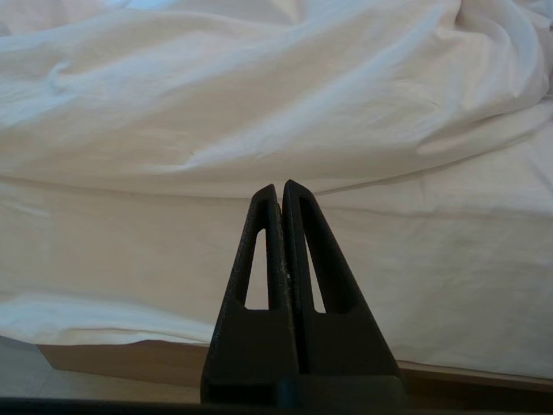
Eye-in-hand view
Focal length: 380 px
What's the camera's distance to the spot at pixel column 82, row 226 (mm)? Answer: 424
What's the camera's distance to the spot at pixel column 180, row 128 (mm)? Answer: 337
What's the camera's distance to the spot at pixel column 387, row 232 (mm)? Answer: 382
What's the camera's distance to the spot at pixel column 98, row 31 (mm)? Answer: 356
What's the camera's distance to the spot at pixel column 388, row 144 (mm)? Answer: 331
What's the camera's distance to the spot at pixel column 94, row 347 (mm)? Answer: 649
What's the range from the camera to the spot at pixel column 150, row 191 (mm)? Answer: 370
